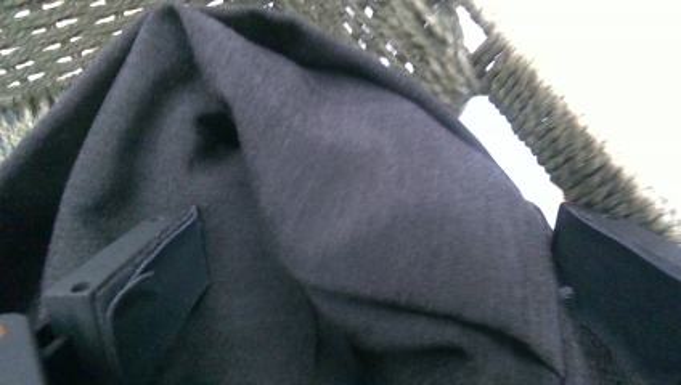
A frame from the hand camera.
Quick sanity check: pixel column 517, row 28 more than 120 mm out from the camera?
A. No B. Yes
B.

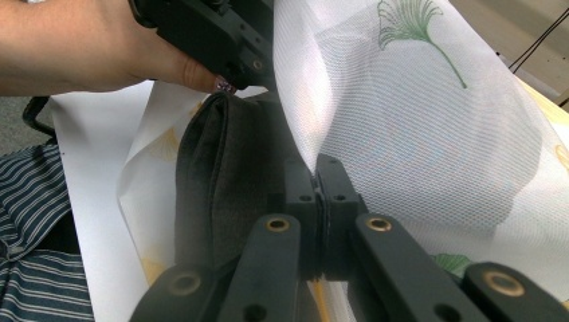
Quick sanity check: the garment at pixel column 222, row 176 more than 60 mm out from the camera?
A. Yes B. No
A.

